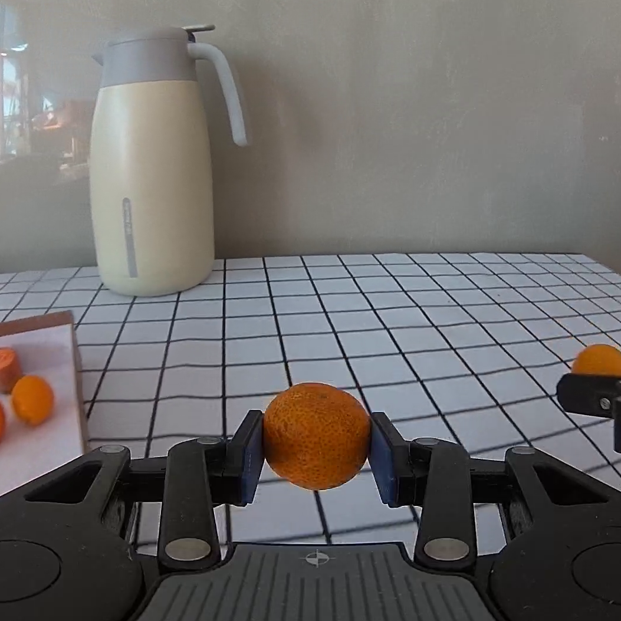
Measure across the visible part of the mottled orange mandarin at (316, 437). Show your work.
Physical span ≈ 3.3 cm
Endpoints: (316, 383), (316, 491)
Apparent span = 491 - 383 = 108 px
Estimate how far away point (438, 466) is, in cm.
8.9
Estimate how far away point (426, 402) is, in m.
0.29
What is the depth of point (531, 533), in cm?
6.0
